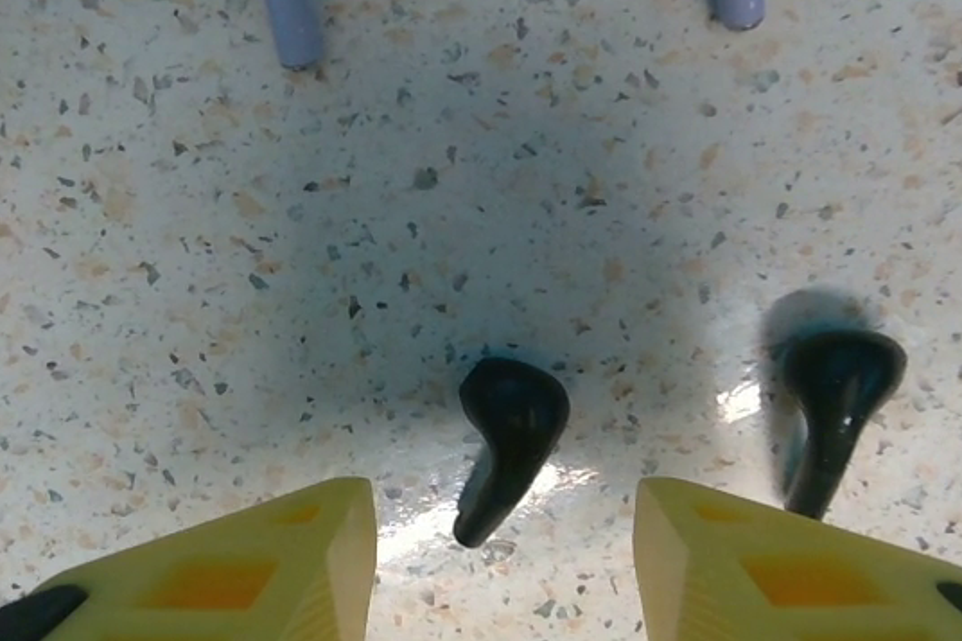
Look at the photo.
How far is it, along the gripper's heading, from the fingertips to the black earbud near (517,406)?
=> 12 mm
